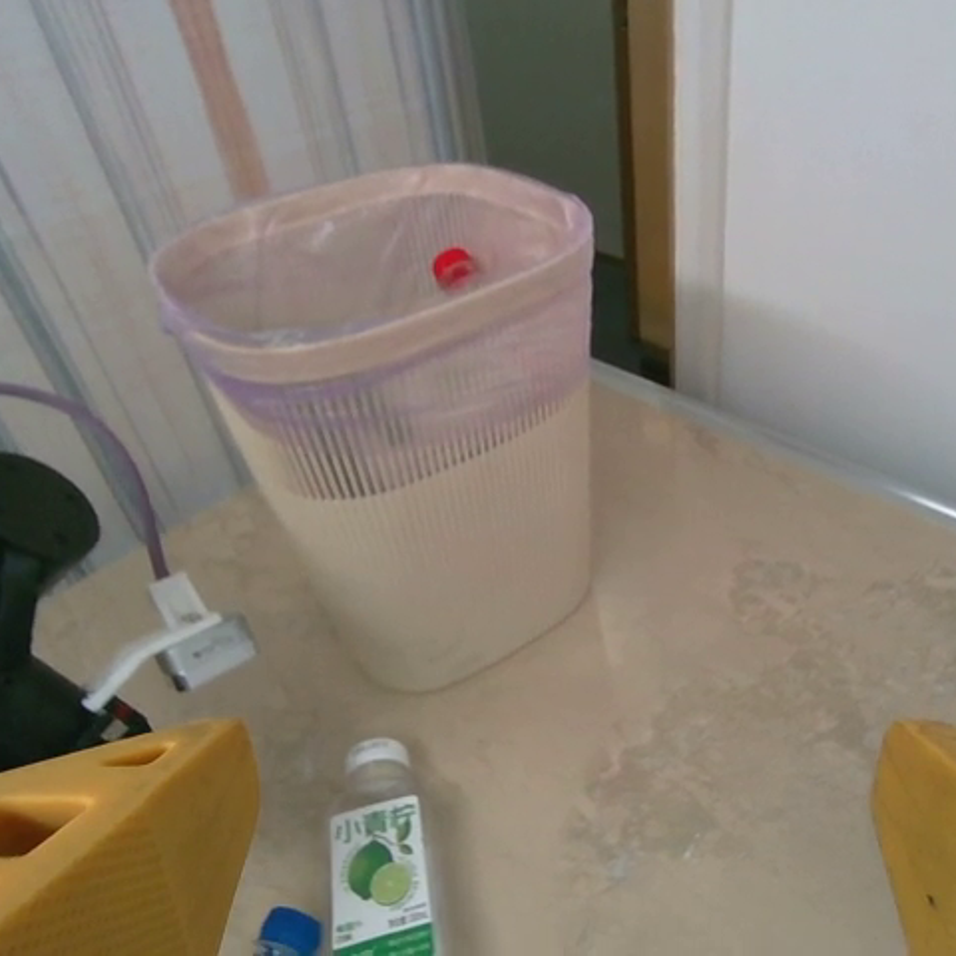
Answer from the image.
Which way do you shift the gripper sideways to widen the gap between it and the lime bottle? right
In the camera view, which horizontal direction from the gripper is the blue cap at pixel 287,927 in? left
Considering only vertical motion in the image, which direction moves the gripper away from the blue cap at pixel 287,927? up
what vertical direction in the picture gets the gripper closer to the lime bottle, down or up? down
